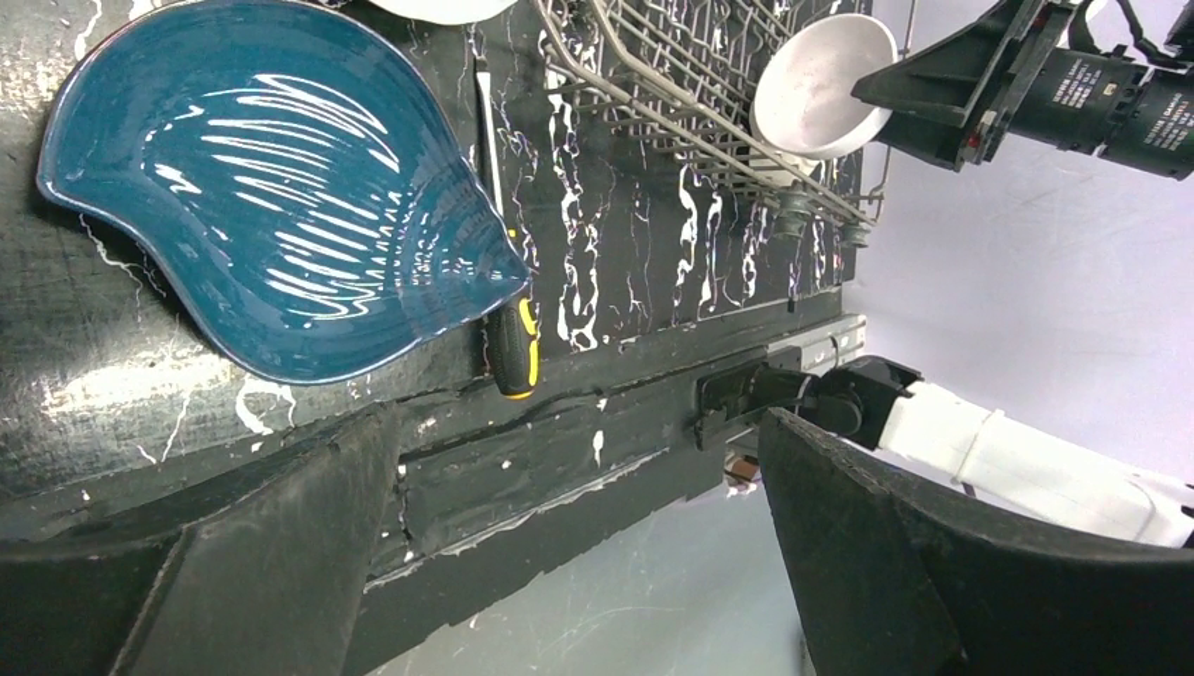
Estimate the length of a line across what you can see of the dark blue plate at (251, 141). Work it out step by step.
Physical span ≈ 14.7 cm
Edges: (186, 306), (403, 58)
Span in pixels = √((403 − 186)² + (306 − 58)²) = 330 px
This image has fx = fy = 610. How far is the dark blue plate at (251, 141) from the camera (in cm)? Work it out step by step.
Distance from the camera = focal length × physical span / span in pixels = 610 × 14.7 / 330 = 27.2 cm
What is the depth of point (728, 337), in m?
0.595
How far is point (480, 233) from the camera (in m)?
0.334
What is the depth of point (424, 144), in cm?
30.4
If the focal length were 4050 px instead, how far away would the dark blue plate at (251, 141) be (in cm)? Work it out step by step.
Distance from the camera = focal length × physical span / span in pixels = 4050 × 14.7 / 330 = 180.4 cm
